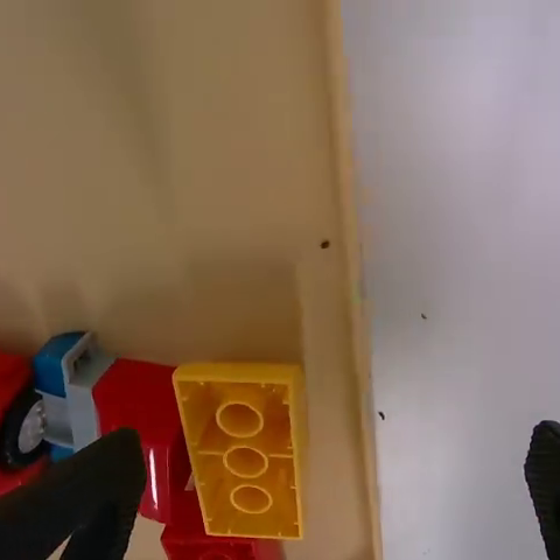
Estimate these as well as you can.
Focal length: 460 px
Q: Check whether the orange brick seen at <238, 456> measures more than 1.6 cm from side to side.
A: yes
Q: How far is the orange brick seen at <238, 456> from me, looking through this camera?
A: around 13.7 cm
